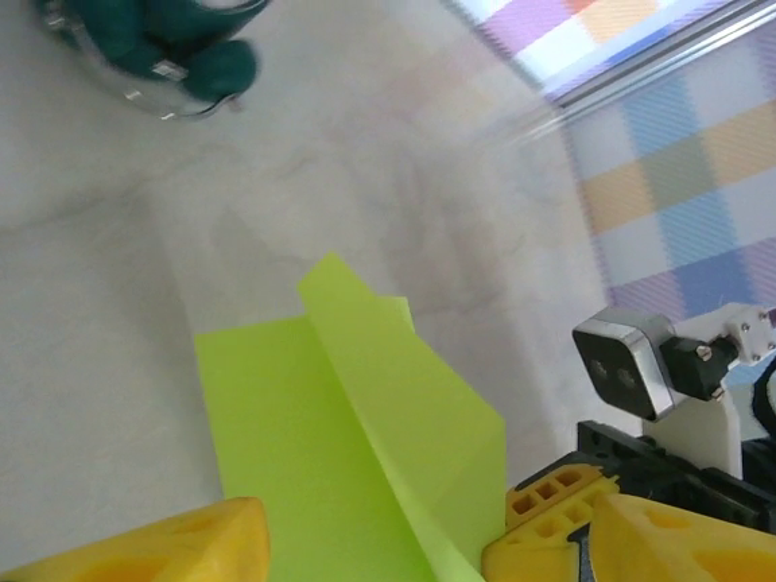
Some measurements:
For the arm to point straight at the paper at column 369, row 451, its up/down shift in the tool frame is 65 millimeters down.
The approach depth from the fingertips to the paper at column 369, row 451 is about 98 millimeters.
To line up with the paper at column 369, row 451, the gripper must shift left.
